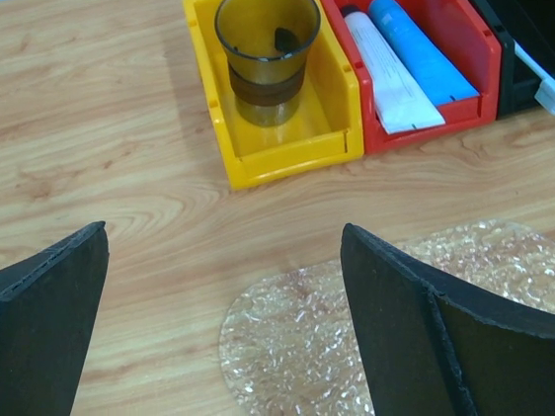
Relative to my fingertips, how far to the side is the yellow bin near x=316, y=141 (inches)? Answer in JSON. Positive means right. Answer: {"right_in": 3.0}
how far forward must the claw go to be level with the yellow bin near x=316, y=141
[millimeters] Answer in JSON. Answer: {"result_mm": 176}
